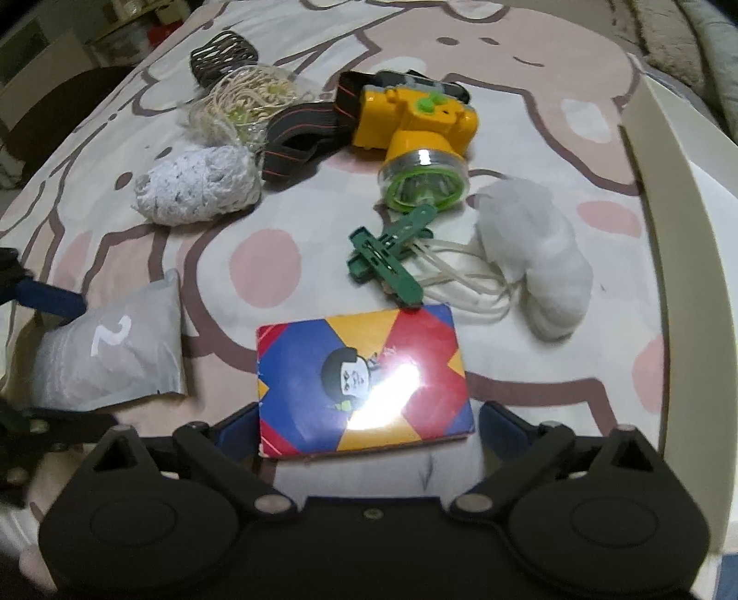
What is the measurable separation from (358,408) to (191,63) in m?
0.35

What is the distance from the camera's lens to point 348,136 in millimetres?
197

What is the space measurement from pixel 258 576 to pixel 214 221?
0.19 metres

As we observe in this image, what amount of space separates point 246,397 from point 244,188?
0.368 feet

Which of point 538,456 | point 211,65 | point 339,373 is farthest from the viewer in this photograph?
point 211,65

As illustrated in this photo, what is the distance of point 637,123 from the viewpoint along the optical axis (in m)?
0.17

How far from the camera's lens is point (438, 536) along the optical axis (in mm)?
48

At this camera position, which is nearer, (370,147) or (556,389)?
(556,389)

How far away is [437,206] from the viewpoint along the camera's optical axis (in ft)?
0.59

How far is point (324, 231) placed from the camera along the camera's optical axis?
183mm

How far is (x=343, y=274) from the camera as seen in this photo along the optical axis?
0.566ft

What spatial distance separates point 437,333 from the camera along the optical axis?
0.13 m

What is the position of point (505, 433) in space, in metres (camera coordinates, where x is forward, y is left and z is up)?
(0.106, -0.044, -0.039)

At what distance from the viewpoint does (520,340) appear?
0.15m

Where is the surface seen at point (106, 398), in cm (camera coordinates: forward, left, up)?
(13.6, 14.3, -4.2)

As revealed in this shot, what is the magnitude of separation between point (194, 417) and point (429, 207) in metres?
0.15

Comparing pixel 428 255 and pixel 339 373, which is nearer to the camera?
pixel 339 373

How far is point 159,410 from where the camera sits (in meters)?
0.14

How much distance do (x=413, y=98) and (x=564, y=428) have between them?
0.565 feet

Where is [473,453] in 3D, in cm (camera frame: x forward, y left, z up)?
(13.4, -4.1, -5.7)

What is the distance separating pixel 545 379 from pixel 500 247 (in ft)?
0.21

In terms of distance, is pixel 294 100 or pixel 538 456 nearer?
pixel 538 456

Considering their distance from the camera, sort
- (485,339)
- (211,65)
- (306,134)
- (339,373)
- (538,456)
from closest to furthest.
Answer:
(538,456) → (339,373) → (485,339) → (306,134) → (211,65)
